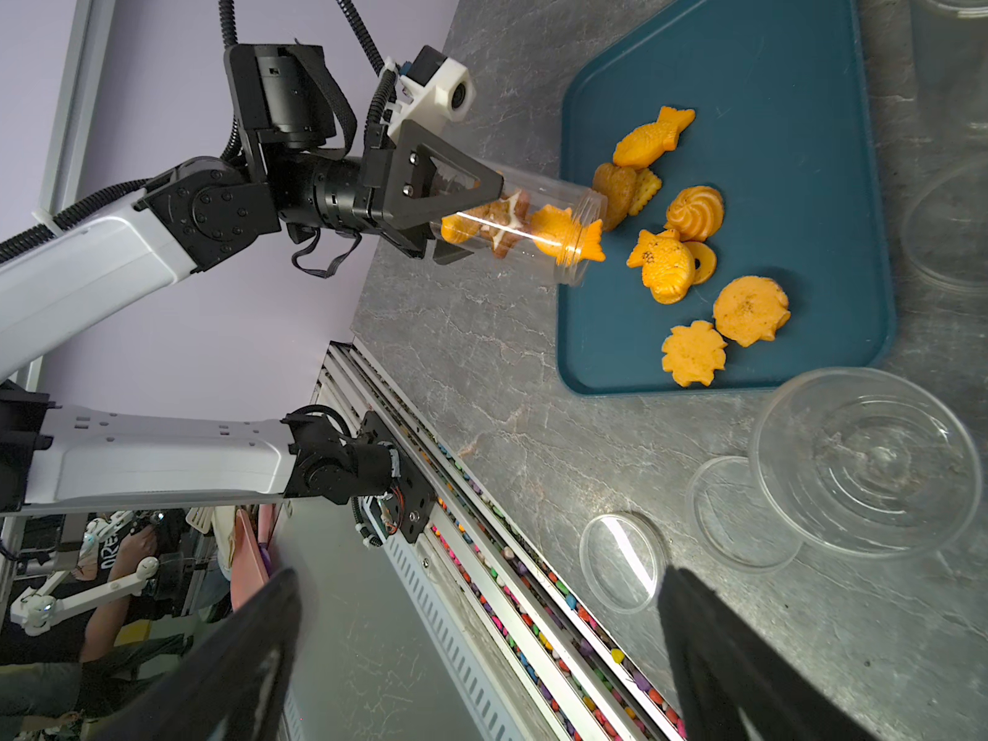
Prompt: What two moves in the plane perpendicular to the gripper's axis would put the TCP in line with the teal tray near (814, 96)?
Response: Shift 21.7 cm right and 11.0 cm up.

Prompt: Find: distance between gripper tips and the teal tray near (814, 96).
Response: Looks like 35.1 cm.

